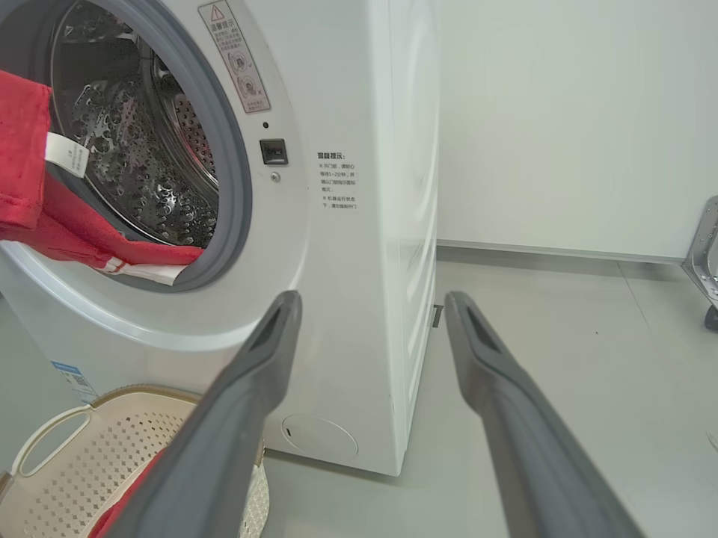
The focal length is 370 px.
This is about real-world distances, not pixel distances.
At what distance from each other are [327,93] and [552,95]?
2.067 ft

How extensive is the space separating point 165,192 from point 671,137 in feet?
3.10

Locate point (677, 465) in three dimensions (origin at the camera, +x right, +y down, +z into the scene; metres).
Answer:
(0.454, 0.280, 0.488)

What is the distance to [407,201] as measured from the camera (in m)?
0.39

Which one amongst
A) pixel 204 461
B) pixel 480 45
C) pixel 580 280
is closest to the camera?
pixel 204 461

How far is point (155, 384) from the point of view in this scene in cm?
50.2

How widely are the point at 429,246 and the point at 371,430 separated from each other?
339 mm

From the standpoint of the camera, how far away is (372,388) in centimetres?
39.7

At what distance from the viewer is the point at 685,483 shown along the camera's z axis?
0.47 metres

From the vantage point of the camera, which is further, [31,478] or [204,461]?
[31,478]

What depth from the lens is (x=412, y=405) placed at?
555mm

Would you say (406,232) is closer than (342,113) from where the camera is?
No

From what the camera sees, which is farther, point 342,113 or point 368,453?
point 368,453

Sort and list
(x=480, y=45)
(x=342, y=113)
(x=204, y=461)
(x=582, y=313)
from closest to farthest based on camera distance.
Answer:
1. (x=204, y=461)
2. (x=342, y=113)
3. (x=480, y=45)
4. (x=582, y=313)

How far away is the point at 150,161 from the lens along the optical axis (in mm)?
670

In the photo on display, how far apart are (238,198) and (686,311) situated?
3.056ft

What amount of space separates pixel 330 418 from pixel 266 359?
1.295 feet

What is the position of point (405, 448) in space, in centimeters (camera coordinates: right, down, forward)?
(6.6, 25.5, 50.8)

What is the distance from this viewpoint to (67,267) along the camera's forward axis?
1.480 ft

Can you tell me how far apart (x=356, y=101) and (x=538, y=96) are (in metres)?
0.61

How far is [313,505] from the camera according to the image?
0.47 meters

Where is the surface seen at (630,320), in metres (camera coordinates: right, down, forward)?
(0.568, 0.106, 0.756)

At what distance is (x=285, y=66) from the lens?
25.4 centimetres
